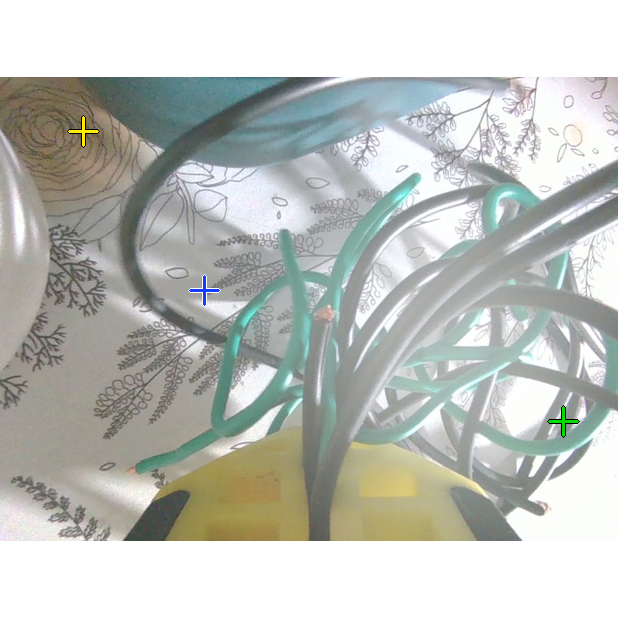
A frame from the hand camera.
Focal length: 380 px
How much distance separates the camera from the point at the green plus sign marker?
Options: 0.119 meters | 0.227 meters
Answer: 0.119 meters
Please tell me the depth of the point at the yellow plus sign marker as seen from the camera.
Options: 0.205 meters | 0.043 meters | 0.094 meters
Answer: 0.094 meters
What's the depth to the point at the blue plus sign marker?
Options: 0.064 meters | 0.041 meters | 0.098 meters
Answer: 0.098 meters
